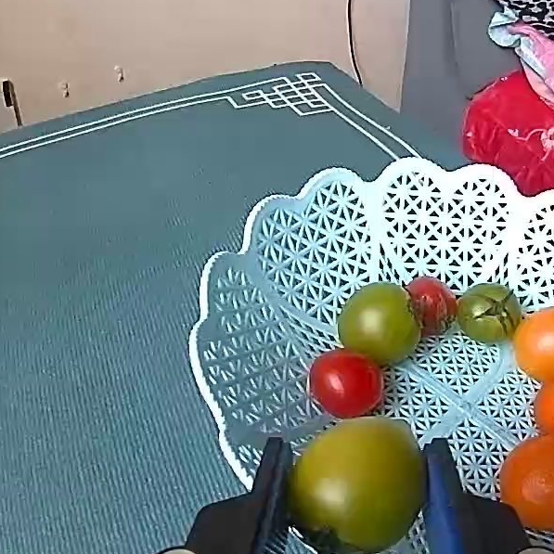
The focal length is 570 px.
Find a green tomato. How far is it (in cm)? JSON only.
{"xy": [377, 319], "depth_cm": 22.9}
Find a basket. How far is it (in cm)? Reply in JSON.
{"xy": [464, 226], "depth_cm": 28.0}
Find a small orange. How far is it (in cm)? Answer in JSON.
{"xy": [552, 478], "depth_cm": 18.3}
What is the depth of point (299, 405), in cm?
21.3
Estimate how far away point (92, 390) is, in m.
0.233
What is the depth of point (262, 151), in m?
0.377
